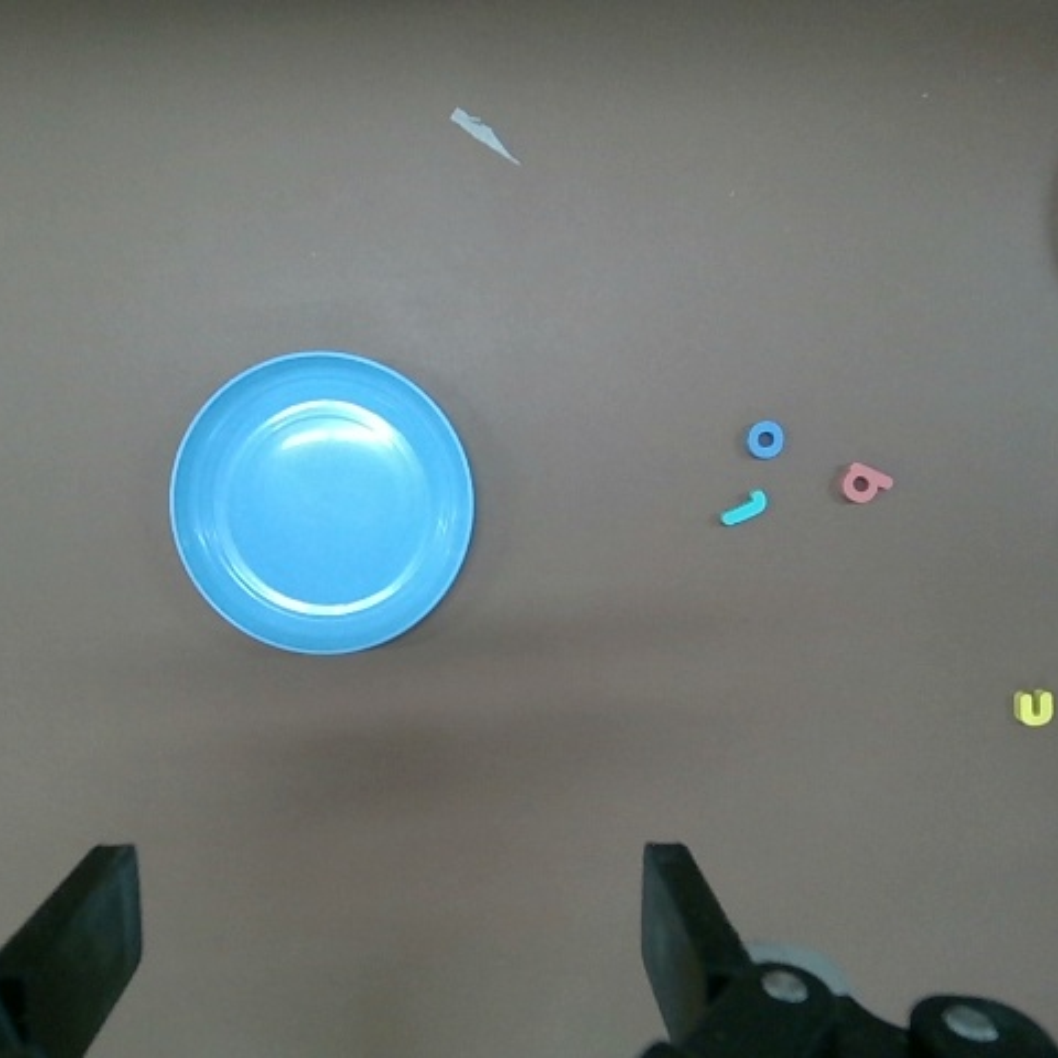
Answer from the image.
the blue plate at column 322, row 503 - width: 19.9 cm.
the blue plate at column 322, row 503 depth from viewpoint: 57.7 cm.
